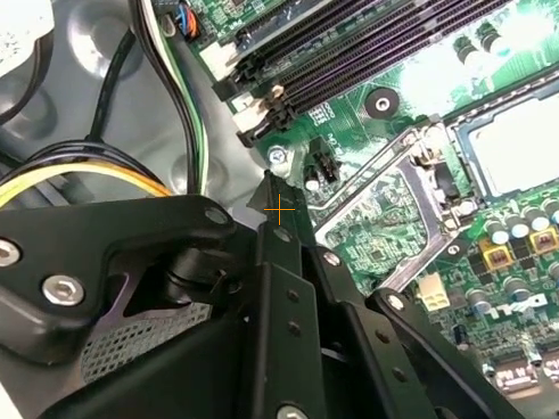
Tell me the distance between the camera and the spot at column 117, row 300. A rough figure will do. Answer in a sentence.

The depth of the spot at column 117, row 300 is 96 millimeters.

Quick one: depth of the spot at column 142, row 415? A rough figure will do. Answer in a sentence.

The z-distance from the camera to the spot at column 142, row 415 is 59 millimeters.

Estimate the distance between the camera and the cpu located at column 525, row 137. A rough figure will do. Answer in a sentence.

The cpu located at column 525, row 137 has a depth from the camera of 166 millimeters.

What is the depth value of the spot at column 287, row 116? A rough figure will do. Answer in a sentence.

The distance from the camera to the spot at column 287, row 116 comes out to 162 millimeters.

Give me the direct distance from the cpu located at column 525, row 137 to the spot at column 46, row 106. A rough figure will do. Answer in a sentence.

Taking depth into account, the cpu located at column 525, row 137 and the spot at column 46, row 106 are 190 millimeters apart.

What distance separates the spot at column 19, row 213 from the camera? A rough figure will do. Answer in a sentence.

The spot at column 19, row 213 has a depth from the camera of 79 millimeters.

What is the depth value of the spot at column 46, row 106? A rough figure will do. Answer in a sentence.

The depth of the spot at column 46, row 106 is 189 millimeters.

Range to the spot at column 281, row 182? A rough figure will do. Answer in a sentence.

The spot at column 281, row 182 lies at roughly 162 millimeters from the camera.

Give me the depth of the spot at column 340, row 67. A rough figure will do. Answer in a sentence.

The picture puts the spot at column 340, row 67 at a depth of 158 millimeters.

